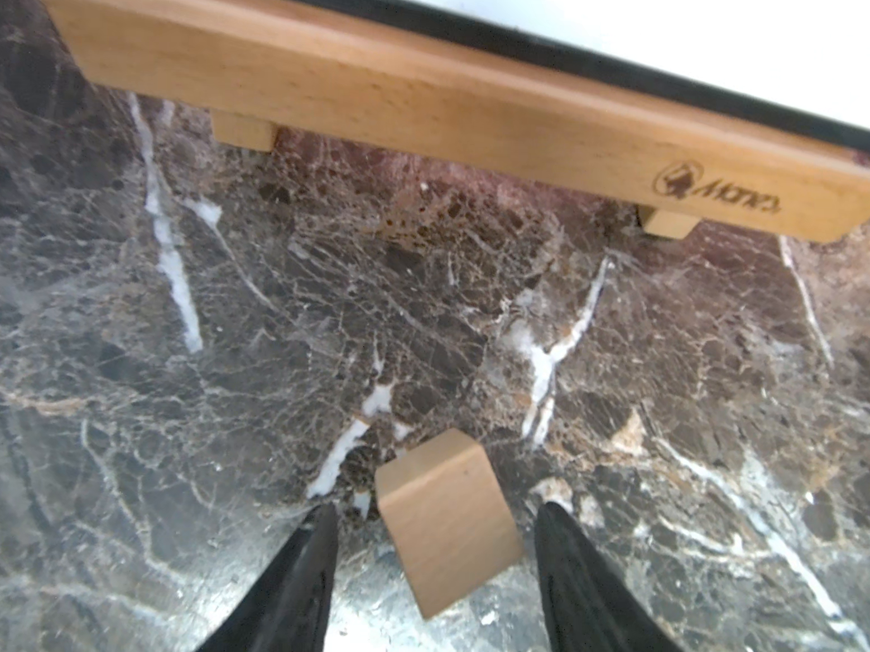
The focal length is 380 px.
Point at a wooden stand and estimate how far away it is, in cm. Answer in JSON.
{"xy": [424, 110], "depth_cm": 8.0}
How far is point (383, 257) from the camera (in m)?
0.13
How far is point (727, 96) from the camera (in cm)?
9.5
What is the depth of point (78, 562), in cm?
10.3
